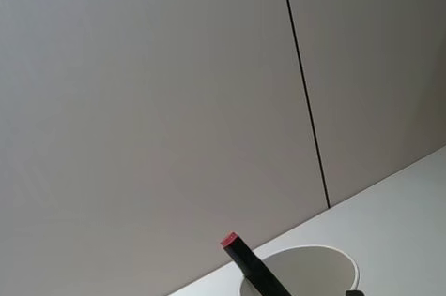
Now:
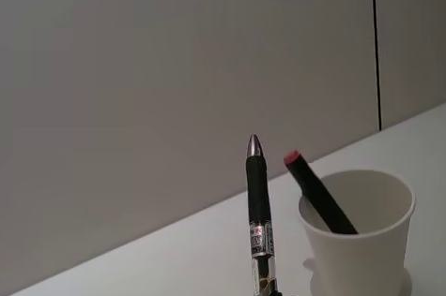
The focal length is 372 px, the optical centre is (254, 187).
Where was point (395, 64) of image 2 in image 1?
[334, 145]
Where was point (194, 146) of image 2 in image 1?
[140, 237]
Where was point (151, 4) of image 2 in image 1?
[92, 102]
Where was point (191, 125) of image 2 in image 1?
[135, 215]
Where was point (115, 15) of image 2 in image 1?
[55, 113]
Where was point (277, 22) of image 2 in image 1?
[217, 113]
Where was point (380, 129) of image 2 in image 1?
[329, 207]
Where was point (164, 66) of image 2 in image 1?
[106, 159]
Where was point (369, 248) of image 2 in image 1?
out of view
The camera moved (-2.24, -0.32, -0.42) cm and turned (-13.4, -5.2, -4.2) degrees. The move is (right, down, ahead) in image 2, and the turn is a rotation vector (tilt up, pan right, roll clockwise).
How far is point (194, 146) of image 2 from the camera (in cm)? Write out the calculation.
In image 1: (140, 237)
Lens distortion: small
Without the rotation = (140, 237) rotated by (13.4, 5.2, 4.2) degrees = (176, 142)
Disparity in x = 176 - 194 = -18 px
Pixels from centre = 176 - 254 = -78 px
Depth = (focal length · move right - pixels from centre · move ahead) / disparity = (372 · (-2.24) - (-78) · (-0.42)) / (-18) = (-833.28 - 32.76) / (-18) = -866.04 / (-18) = 48.1 cm
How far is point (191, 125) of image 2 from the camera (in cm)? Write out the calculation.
In image 1: (135, 215)
Lens distortion: small
Without the rotation = (135, 215) rotated by (13.4, 5.2, 4.2) degrees = (172, 120)
Disparity in x = 172 - 191 = -19 px
Pixels from centre = 172 - 254 = -82 px
Depth = (focal length · move right - pixels from centre · move ahead) / disparity = (372 · (-2.24) - (-82) · (-0.42)) / (-19) = (-833.28 - 34.44) / (-19) = -867.72 / (-19) = 45.7 cm
